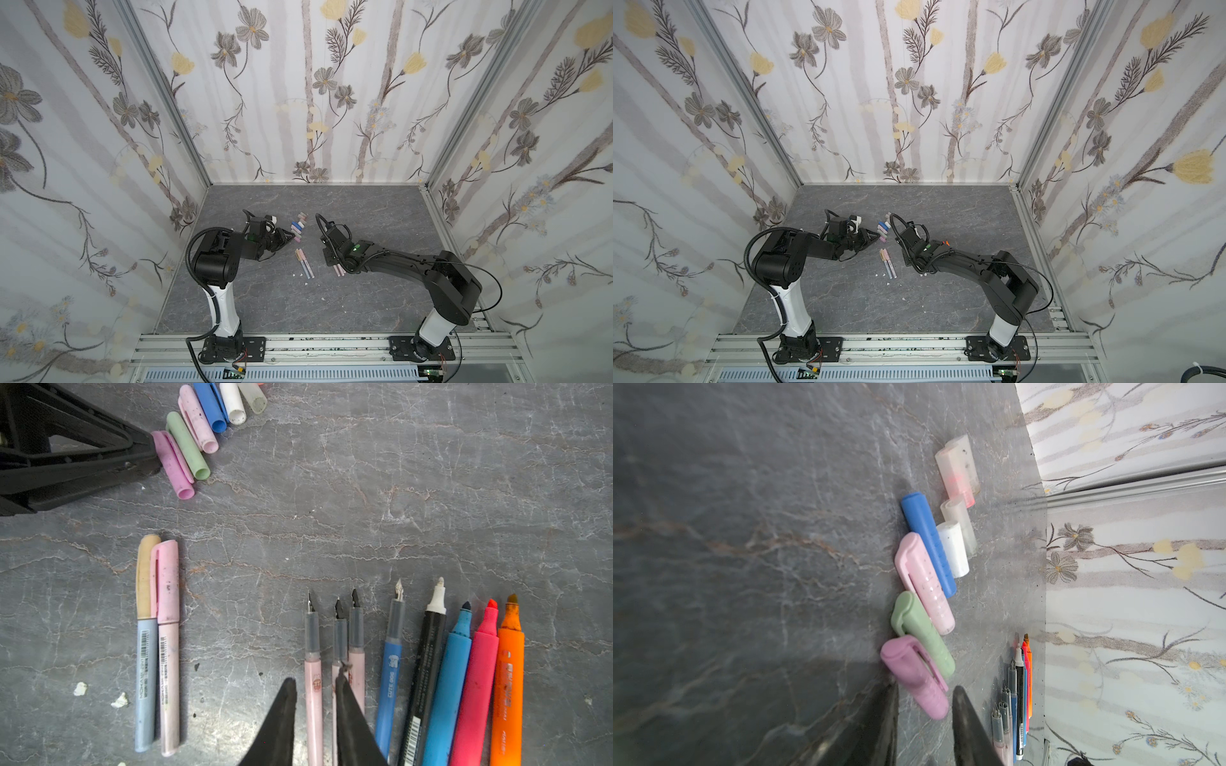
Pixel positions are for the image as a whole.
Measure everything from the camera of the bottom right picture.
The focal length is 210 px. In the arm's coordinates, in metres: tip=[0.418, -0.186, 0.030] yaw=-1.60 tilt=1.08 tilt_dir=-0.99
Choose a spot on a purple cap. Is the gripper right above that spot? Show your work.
Purple cap: at (913, 677)
Spot straight below the gripper: (922, 693)
Offset right in the picture: about -0.004 m
Offset up in the picture: about 0.008 m
Picture right, in the arm's axes = (cos(yaw), sin(yaw)) = (cos(-1.60), sin(-1.60)) = (-0.029, -1.000)
Picture up, in the arm's axes = (-sin(yaw), cos(yaw)) = (1.000, -0.029)
Move = offset right * picture right + offset up * picture up = -0.004 * (-0.029, -1.000) + 0.008 * (1.000, -0.029) = (0.008, 0.004) m
Goal = tip + move = (0.418, -0.186) + (0.008, 0.004) = (0.426, -0.182) m
Length of the move = sqrt(0.008^2 + 0.004^2) = 0.009 m
Lined up (within 0.02 m)? 0.009 < 0.02, so yes
